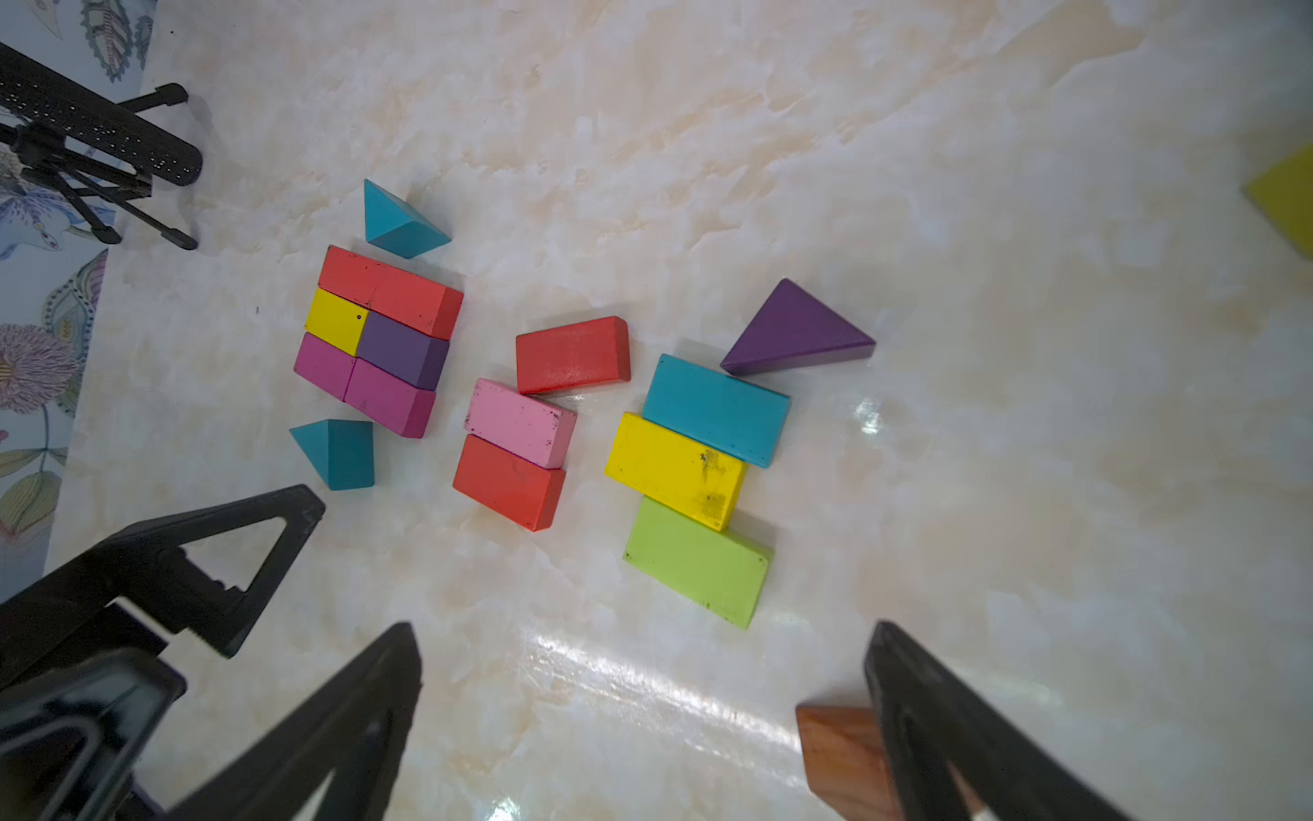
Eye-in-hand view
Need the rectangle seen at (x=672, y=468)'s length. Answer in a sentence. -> The longest side of the rectangle seen at (x=672, y=468) is approximately 6 cm.
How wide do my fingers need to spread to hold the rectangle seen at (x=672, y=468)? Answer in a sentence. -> The rectangle seen at (x=672, y=468) measures 3 cm across.
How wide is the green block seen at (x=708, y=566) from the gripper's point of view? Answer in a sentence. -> To grasp the green block seen at (x=708, y=566), the gripper must open about 3 cm.
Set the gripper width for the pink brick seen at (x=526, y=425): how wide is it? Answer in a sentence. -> To grasp the pink brick seen at (x=526, y=425), the gripper must open about 3 cm.
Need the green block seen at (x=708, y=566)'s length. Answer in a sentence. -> The longest measurement of the green block seen at (x=708, y=566) is around 6 cm.
